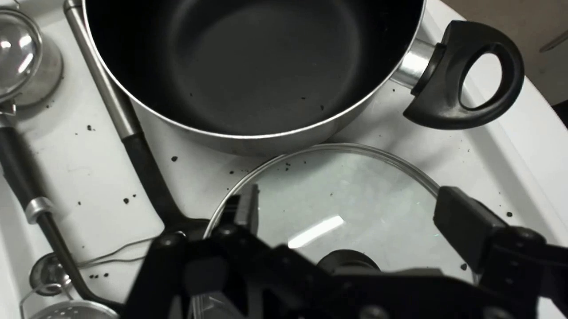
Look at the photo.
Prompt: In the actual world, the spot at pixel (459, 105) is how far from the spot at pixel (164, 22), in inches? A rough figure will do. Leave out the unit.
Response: 12

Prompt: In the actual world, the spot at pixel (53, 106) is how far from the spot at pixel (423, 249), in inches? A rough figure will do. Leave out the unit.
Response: 16

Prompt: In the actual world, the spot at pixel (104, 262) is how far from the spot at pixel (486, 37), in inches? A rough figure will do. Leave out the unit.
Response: 14

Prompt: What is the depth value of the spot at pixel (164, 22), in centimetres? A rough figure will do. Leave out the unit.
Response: 34

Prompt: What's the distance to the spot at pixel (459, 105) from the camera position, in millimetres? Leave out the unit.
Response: 211

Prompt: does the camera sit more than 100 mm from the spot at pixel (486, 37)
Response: Yes

